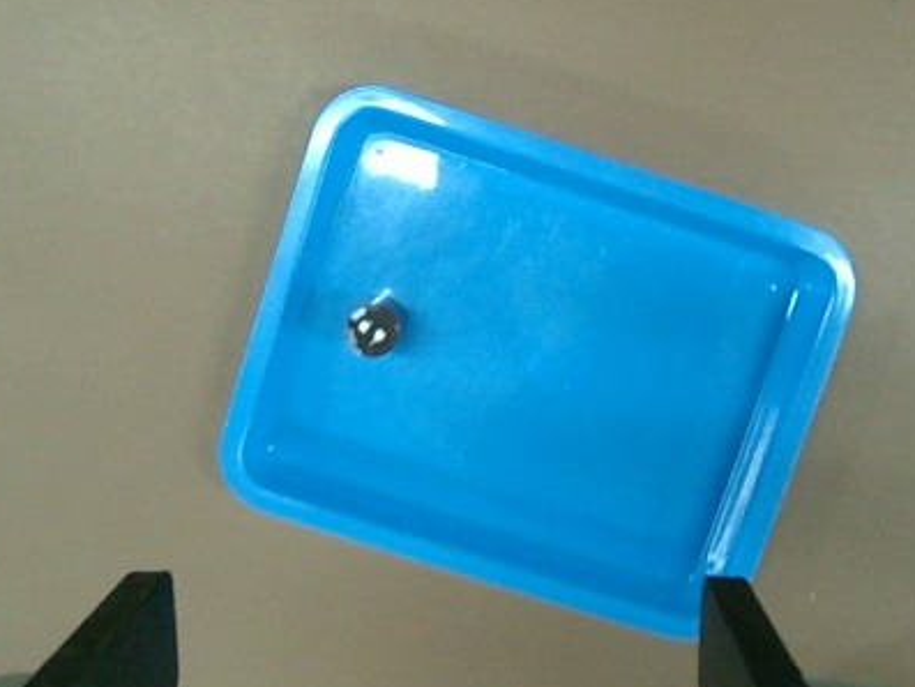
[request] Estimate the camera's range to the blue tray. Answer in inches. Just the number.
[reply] 22.2
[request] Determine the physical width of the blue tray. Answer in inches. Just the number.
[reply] 13.1
